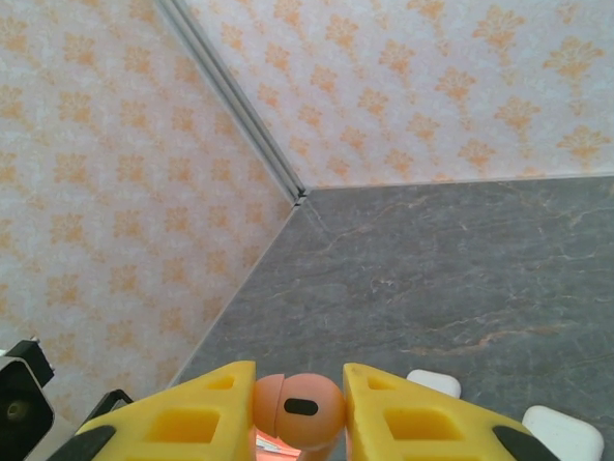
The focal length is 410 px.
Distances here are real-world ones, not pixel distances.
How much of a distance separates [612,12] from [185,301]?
75.9 centimetres

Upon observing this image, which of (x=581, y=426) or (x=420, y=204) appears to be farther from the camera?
(x=420, y=204)

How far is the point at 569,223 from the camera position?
0.516 meters

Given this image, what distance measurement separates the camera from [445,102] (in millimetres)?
612

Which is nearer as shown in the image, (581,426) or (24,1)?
(581,426)

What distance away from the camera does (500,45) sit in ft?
1.689

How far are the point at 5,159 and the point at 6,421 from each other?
1.781 feet

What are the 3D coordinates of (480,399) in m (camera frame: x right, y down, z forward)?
(0.181, 0.175, 0.420)

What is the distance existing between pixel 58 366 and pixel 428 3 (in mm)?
753

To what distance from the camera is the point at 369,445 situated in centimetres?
6.0

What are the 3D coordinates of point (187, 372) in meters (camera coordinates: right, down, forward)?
(-0.201, 0.239, 0.679)

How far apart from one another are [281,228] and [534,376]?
555 millimetres

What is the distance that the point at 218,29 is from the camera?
2.430 ft

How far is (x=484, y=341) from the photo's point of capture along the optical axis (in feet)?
1.516

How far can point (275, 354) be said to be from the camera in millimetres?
607

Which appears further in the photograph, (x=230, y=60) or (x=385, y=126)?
(x=230, y=60)

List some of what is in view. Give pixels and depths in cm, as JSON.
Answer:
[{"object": "coral-pink stemmed plastic earbud", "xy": [298, 407], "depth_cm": 8.2}]

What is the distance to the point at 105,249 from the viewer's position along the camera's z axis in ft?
2.194
